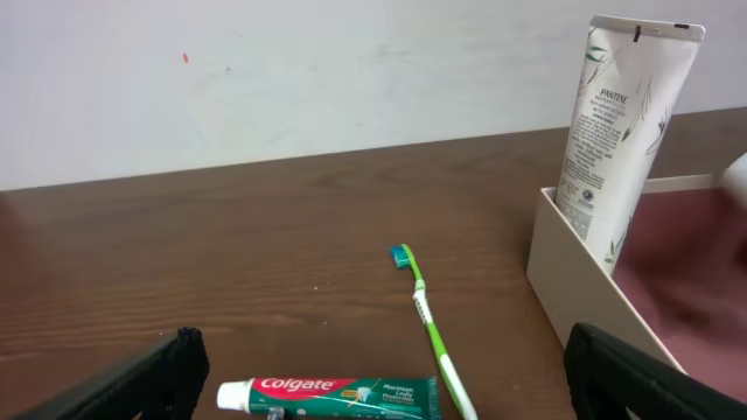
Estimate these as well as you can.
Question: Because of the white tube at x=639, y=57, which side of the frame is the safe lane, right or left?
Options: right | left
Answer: left

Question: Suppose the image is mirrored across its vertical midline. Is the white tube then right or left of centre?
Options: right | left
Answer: left

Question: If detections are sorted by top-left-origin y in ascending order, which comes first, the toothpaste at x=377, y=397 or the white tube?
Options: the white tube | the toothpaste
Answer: the white tube

